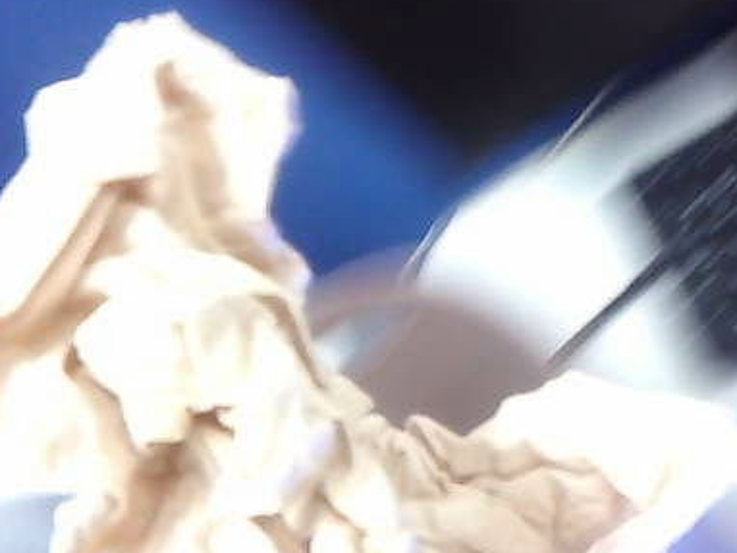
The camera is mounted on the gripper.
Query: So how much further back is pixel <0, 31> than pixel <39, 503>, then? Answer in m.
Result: 0.076 m farther.
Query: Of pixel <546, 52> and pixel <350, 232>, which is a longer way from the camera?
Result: The more distant is pixel <350, 232>.
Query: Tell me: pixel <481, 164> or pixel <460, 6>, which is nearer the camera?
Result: That would be pixel <460, 6>.
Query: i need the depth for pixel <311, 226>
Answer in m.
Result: Approximately 0.697 m.
